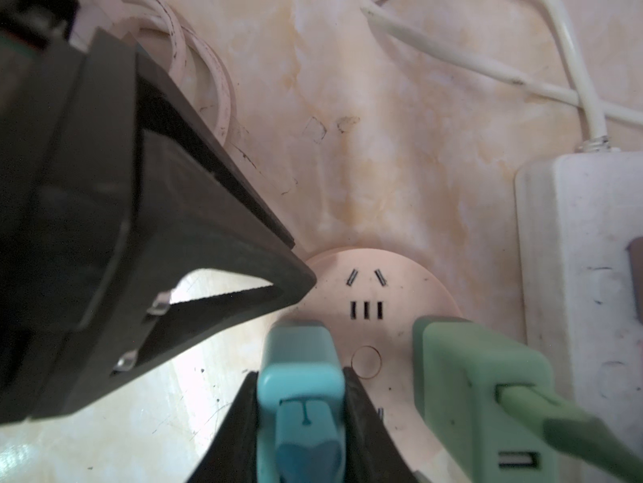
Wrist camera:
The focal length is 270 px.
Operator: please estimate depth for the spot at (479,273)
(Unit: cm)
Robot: I'd say 16 centimetres.
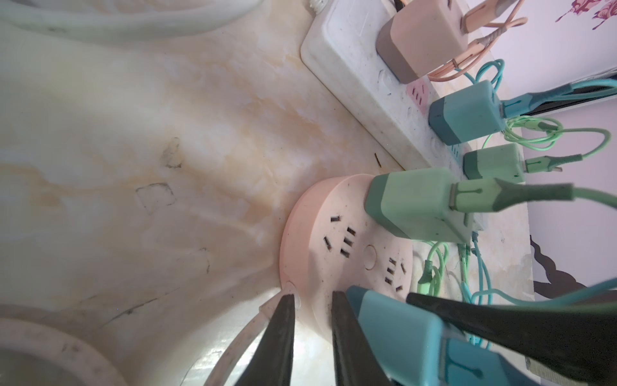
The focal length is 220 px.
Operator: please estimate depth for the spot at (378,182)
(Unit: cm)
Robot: I'd say 13 centimetres.
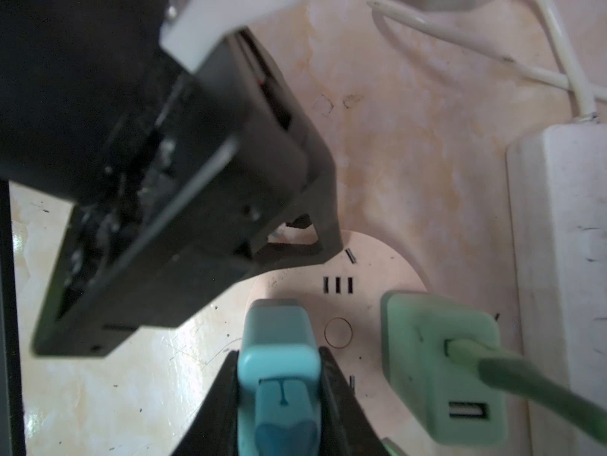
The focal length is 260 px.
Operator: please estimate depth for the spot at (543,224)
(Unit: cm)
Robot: I'd say 15 centimetres.
